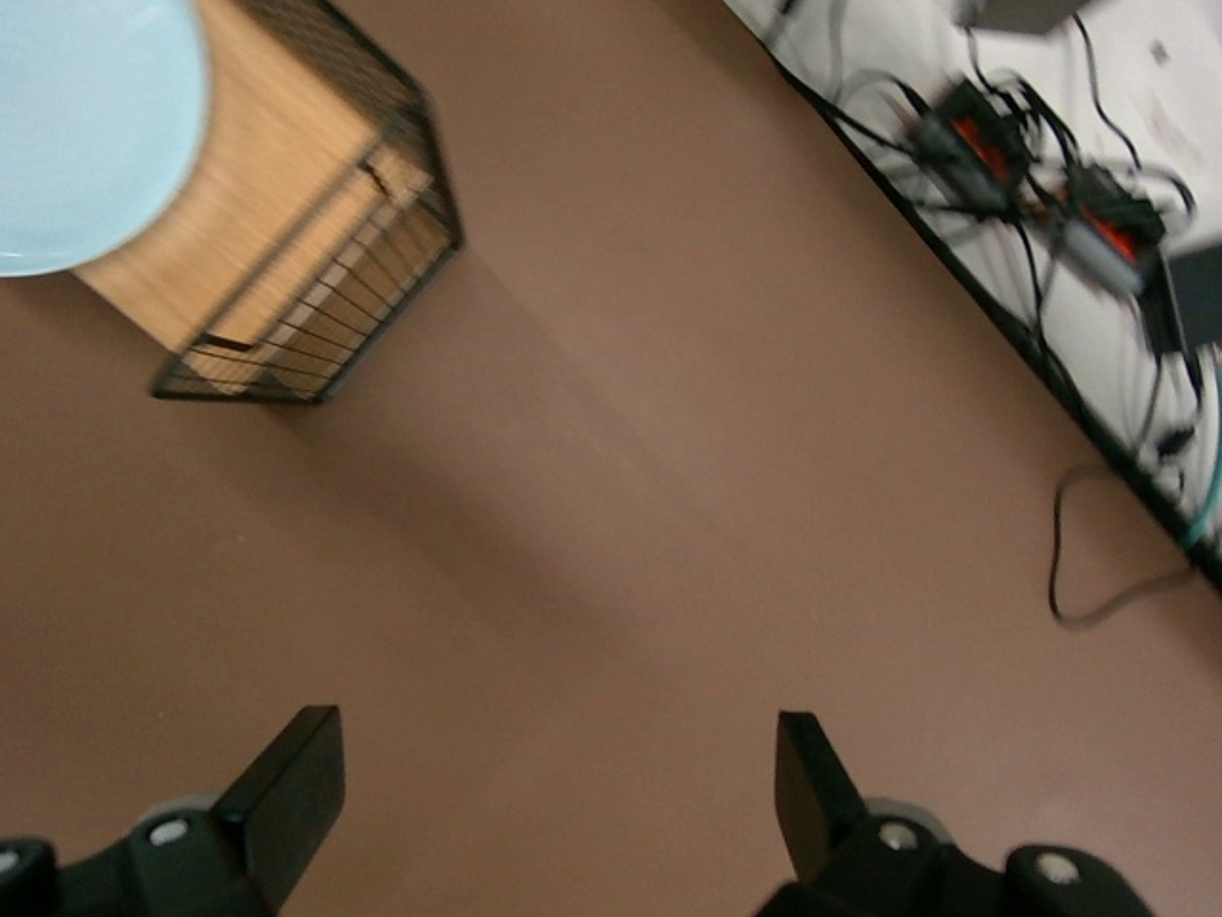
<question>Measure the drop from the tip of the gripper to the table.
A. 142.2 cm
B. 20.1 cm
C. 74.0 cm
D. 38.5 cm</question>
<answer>D</answer>
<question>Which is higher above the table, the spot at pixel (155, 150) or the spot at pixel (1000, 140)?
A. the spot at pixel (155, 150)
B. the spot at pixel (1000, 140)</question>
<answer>A</answer>
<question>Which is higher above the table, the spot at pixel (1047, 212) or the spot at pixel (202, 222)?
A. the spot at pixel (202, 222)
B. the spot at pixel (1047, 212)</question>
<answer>A</answer>
